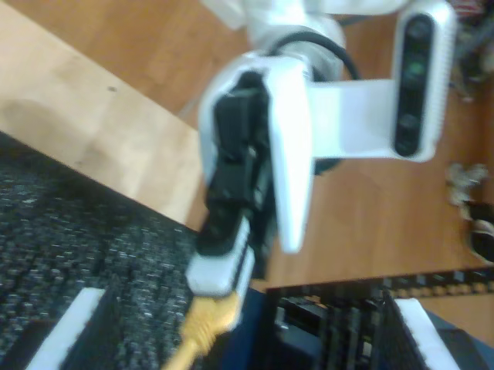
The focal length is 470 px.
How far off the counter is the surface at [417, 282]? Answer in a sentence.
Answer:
It's 21.3 cm up.
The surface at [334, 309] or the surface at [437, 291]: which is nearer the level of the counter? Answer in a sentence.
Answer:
The surface at [334, 309] is lower.
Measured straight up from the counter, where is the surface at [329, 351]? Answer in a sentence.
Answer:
Its height is 10.8 cm.
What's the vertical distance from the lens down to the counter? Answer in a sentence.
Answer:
The camera is at 51.2 cm.
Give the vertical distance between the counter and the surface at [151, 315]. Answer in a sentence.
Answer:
Its height is 0.0 cm.
